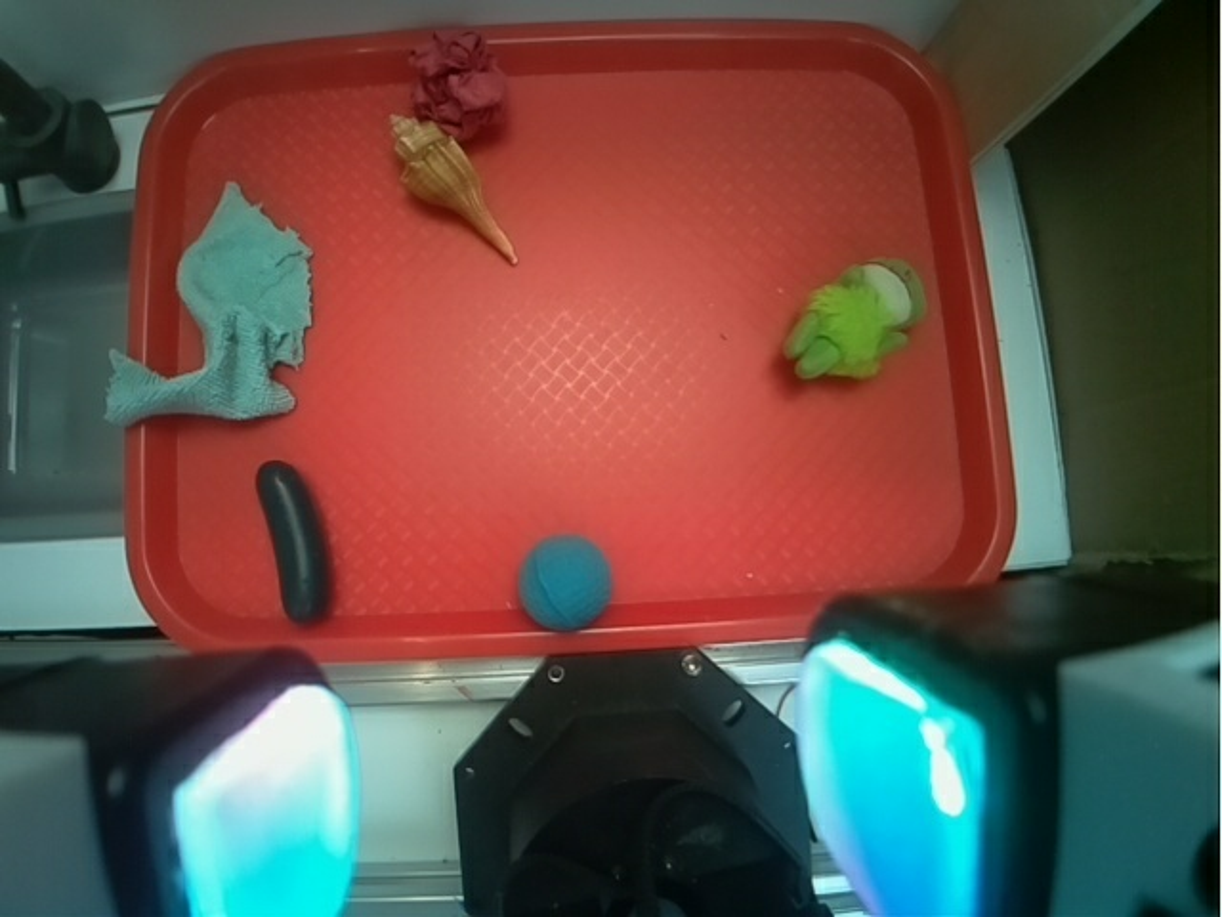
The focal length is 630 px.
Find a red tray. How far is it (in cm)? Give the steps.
Position in the image: (694, 172)
Opposite edges: (137, 358), (989, 318)
Size in the image = sqrt((989 - 137)^2 + (358 - 318)^2) = 853 px
True size: about 40.0 cm
Distance = focal length * true size / size in the image = 630 * 40.0 / 853 = 29.5 cm
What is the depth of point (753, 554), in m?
0.29
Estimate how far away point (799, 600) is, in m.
0.28
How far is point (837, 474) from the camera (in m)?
0.29
